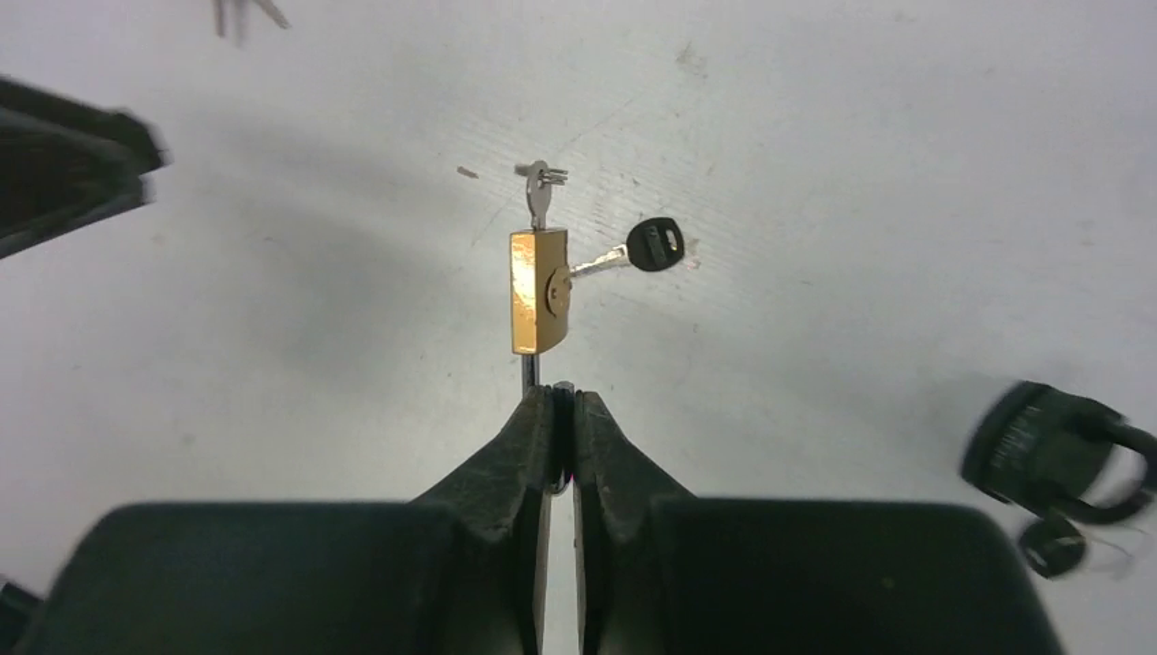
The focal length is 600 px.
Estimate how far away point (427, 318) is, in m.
0.33
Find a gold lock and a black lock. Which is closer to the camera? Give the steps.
Gold lock: at (540, 272), depth ≈ 15.5 cm
Black lock: at (1047, 437), depth ≈ 24.3 cm
Compare the depths: 15.5 < 24.3
Closer: gold lock
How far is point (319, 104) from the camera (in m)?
0.33
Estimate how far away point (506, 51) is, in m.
0.31
